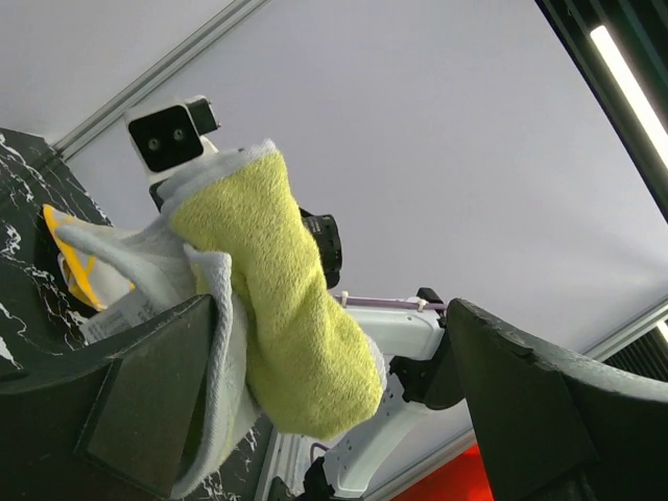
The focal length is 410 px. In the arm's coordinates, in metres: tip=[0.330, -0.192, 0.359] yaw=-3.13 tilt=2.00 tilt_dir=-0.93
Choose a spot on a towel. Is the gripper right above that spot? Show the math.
Towel: pixel (292, 313)
Spot straight below the gripper: (221, 387)
Gap right in the picture ≈ -0.004 m
Gap up in the picture ≈ 0.022 m
Picture right, in the arm's axes = (cos(yaw), sin(yaw)) = (cos(-3.13), sin(-3.13)) = (-1.000, -0.012)
Picture up, in the arm's axes = (-sin(yaw), cos(yaw)) = (0.012, -1.000)
Move = gap right × picture right + gap up × picture up = -0.004 × (-1.000, -0.012) + 0.022 × (0.012, -1.000) = (0.004, -0.022) m
New position = tip + move = (0.330, -0.192) + (0.004, -0.022) = (0.334, -0.214) m
Distance to move = √(0.004² + (-0.022)²) = 0.022 m
Lined up (within 0.02 m)? 0.022 ≥ 0.02, so no
